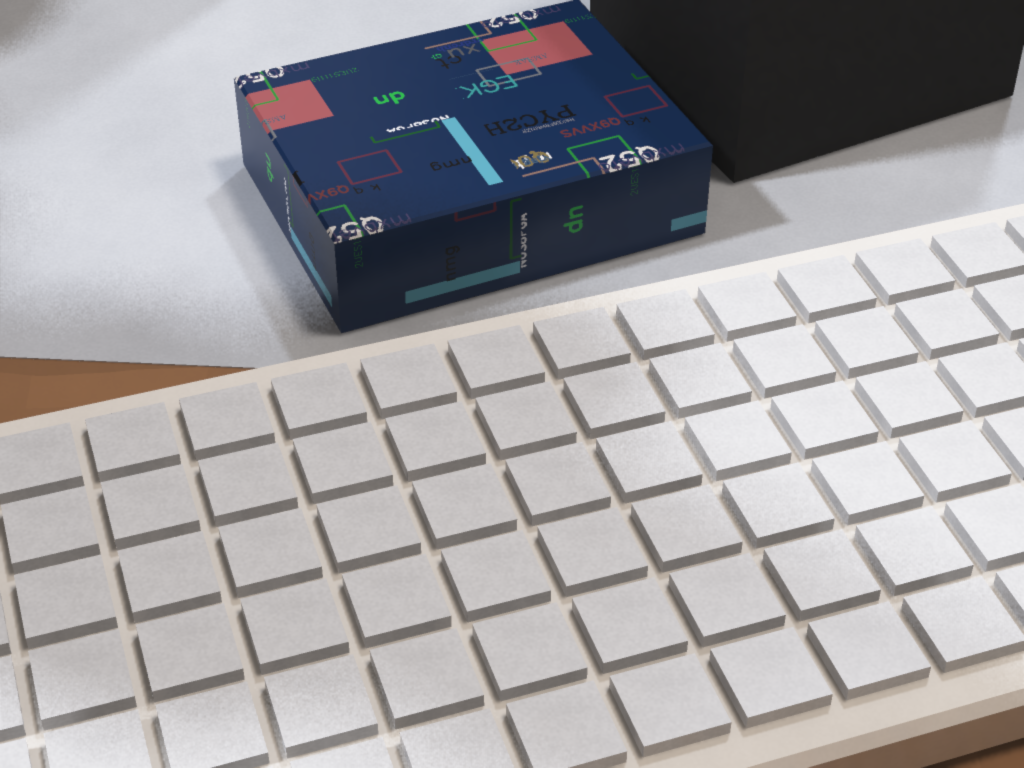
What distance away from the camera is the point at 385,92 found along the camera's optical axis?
0.44 meters

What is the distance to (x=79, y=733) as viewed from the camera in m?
0.31

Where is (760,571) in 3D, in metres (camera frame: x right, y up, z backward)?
(0.046, -0.035, -0.346)

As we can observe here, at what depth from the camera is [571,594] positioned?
34.1cm

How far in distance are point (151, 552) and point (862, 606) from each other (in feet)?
0.43

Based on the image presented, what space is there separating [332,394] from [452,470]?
32 millimetres

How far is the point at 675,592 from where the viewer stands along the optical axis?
1.116 feet

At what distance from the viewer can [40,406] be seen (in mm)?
400

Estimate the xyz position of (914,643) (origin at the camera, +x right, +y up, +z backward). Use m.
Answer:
(0.071, -0.046, -0.329)

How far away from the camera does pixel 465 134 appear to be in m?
0.43

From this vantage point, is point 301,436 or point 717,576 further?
point 301,436

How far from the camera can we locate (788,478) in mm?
360

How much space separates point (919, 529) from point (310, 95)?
18.3 cm

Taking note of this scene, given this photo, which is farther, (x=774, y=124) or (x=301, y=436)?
(x=774, y=124)

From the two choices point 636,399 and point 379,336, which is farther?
point 379,336

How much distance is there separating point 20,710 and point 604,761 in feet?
0.33

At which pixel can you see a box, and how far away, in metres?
[469,161], 0.422 metres

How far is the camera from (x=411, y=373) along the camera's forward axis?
38.2 centimetres
